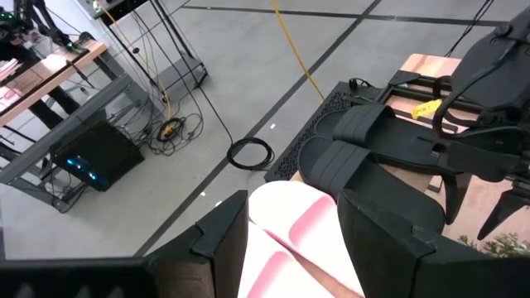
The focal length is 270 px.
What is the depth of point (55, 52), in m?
2.211
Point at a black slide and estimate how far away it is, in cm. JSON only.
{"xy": [337, 166], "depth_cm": 40.9}
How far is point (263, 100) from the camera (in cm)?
231.1
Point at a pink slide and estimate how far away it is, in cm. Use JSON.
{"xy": [291, 209], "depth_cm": 38.8}
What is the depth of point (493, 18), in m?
1.977
